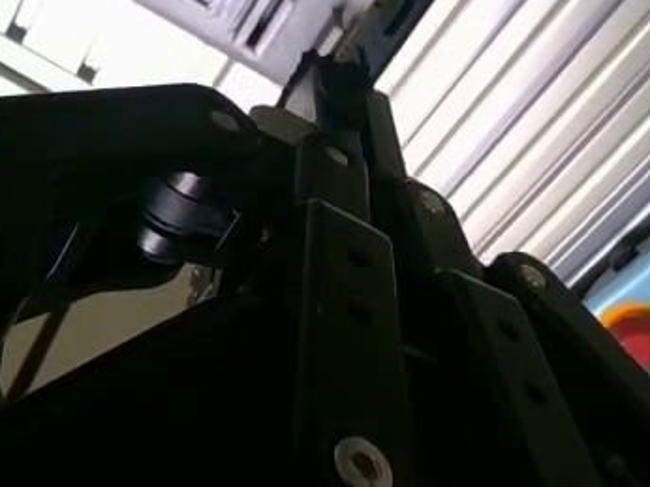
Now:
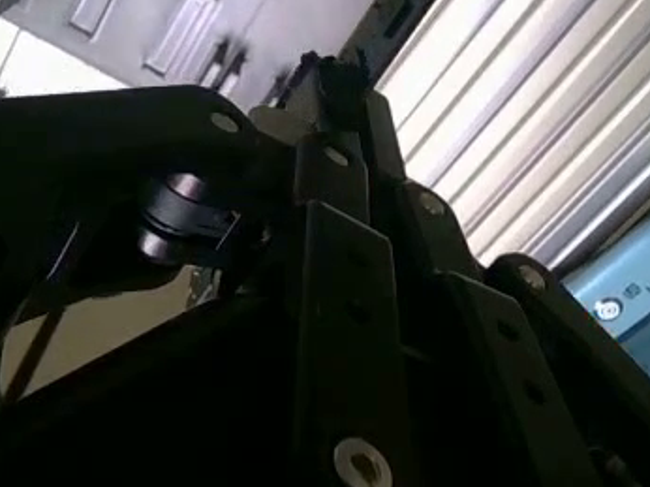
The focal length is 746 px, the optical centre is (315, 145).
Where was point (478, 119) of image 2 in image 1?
[555, 59]
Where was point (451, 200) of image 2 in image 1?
[521, 152]
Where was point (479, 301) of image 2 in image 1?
on the gripper
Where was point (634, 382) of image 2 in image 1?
on the gripper
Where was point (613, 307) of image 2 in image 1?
out of view
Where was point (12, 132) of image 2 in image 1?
on the gripper
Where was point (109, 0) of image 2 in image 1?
out of view
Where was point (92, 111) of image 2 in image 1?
on the gripper
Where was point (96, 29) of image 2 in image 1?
out of view
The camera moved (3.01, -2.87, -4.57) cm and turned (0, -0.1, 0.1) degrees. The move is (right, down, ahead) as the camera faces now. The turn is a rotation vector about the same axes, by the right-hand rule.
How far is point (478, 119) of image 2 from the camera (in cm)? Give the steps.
Match in image 1: (555, 59)
Lens distortion: small
Corrected for the turn = (555, 59) rotated by (0, 0.1, -0.1) degrees = (556, 59)
Shift in x = 556 - 478 = 78 px
Pixels from centre = 556 - 315 = 241 px
Depth = (focal length · move right - pixels from centre · move ahead) / shift = (746 · 3.01 - 241 · (-4.57)) / 78 = (2245.46 - (-1101.37)) / 78 = 3346.83 / 78 = 42.9 cm
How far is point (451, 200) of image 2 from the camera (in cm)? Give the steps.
Match in image 1: (521, 152)
Lens distortion: small
Corrected for the turn = (521, 152) rotated by (0, 0.1, -0.1) degrees = (522, 152)
Shift in x = 522 - 451 = 71 px
Pixels from centre = 522 - 315 = 207 px
Depth = (focal length · move right - pixels from centre · move ahead) / shift = (746 · 3.01 - 207 · (-4.57)) / 71 = (2245.46 - (-945.99)) / 71 = 3191.45 / 71 = 44.9 cm
